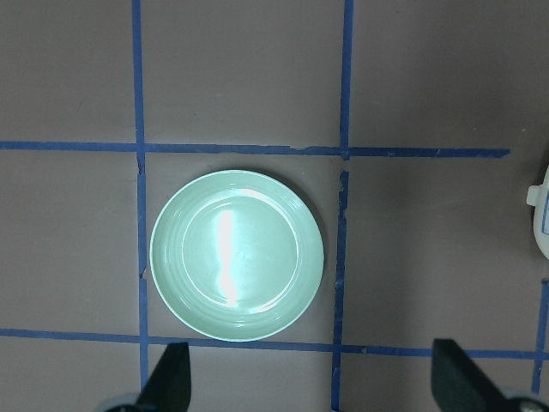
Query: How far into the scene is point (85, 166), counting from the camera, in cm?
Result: 48.1 cm
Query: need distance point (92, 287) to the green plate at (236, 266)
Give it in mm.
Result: 186 mm
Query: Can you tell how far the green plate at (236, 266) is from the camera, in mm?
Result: 483 mm
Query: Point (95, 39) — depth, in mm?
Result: 461 mm
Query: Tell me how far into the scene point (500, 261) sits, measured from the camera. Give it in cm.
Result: 46.8 cm
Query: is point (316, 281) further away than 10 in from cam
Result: Yep
